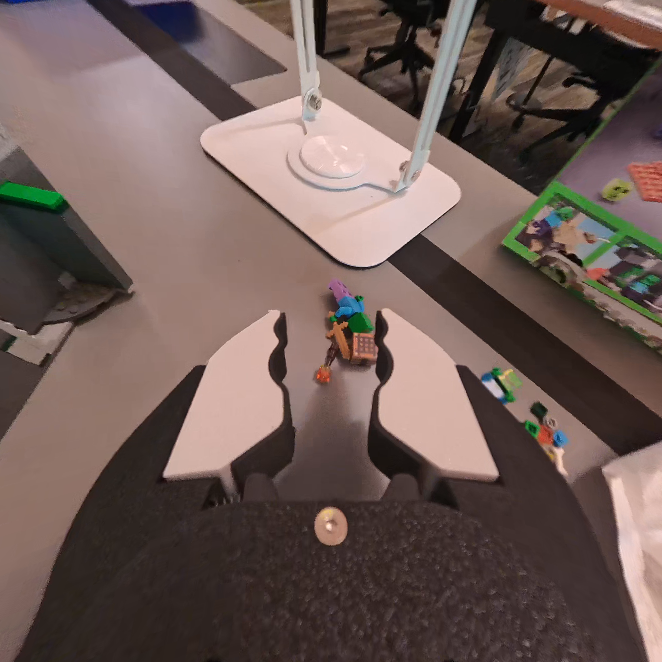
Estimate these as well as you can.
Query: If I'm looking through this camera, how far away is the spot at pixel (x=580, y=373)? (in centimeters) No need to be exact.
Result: 20
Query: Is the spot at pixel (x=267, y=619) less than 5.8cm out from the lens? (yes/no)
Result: Yes.
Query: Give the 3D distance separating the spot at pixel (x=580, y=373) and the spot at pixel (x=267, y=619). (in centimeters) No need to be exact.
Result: 24
